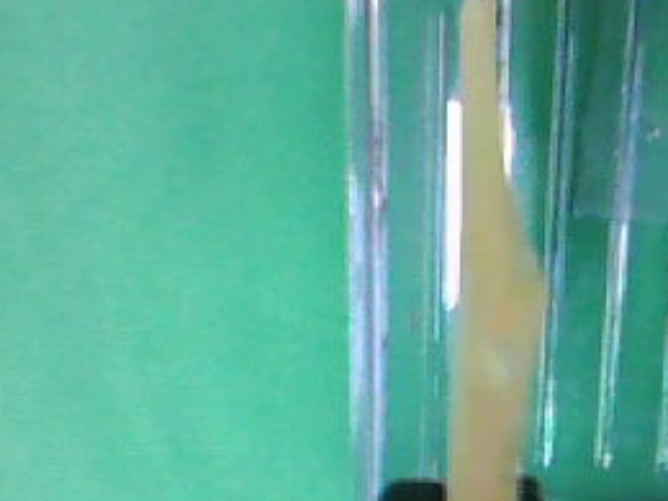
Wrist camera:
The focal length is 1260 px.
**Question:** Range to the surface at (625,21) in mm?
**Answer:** Depth: 199 millimeters.

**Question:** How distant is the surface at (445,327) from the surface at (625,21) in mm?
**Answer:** ~62 millimeters

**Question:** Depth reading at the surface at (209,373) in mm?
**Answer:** About 235 millimeters.

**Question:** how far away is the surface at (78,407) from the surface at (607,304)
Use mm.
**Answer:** I'd say 100 millimeters.

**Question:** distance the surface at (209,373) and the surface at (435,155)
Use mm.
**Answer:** Around 60 millimeters.

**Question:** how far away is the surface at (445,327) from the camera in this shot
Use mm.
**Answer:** Roughly 224 millimeters.

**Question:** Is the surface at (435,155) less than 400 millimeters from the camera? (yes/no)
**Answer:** yes

